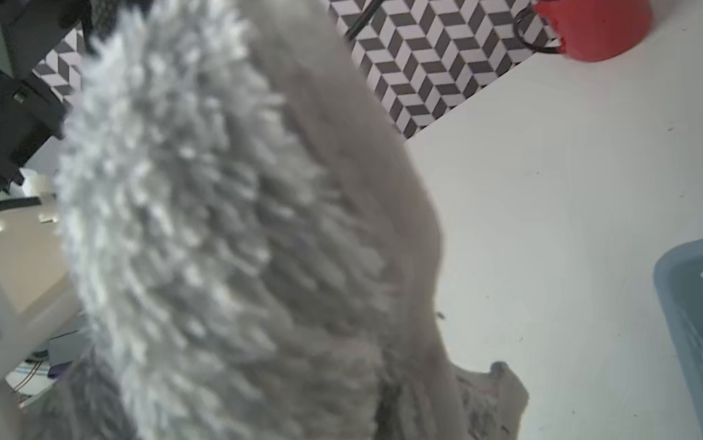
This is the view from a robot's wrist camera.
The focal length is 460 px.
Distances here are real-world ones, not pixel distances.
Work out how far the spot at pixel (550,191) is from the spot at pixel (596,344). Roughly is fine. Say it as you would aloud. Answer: fifteen centimetres
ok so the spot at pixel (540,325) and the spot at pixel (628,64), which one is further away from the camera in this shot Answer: the spot at pixel (628,64)
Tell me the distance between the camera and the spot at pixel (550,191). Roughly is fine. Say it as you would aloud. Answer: forty-eight centimetres
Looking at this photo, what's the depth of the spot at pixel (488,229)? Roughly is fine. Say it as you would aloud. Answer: forty-nine centimetres
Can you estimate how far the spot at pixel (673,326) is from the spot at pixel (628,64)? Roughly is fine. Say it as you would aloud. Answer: thirty-three centimetres
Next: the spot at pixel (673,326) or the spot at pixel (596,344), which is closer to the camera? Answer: the spot at pixel (673,326)
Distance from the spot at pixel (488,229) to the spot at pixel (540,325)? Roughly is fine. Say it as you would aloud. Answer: eleven centimetres
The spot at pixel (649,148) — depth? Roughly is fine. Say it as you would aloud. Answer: forty-five centimetres
